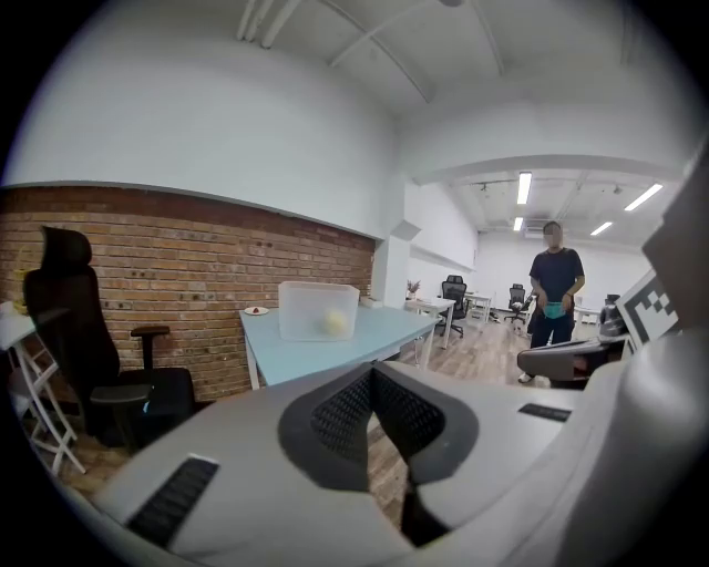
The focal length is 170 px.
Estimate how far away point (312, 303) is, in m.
0.647
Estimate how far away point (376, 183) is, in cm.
147.0
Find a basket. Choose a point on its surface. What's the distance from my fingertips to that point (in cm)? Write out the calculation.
Where the fingertips would meet: at (374, 357), depth ≈ 11.0 cm
Basket: at (318, 310), depth ≈ 65.9 cm
Ahead = object depth - fingertip depth = 65.9 - 11.0 = 54.9 cm
Right of the fingertips ≈ -19.1 cm
Down from the fingertips ≈ 6.6 cm
Total distance = sqrt(ahead^2 + right^2 + down^2) = sqrt(54.9^2 + (-19.1)^2 + 6.6^2) = 58.5 cm
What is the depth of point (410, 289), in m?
2.092
